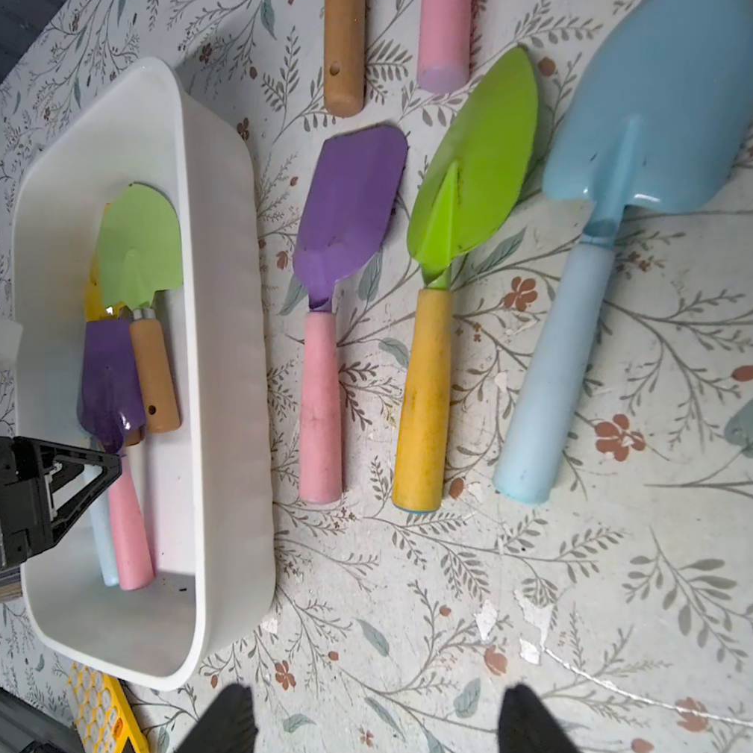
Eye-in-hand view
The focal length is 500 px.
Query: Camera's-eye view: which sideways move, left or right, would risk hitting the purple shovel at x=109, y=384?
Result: left
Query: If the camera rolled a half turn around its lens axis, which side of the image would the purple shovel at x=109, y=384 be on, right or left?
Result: right
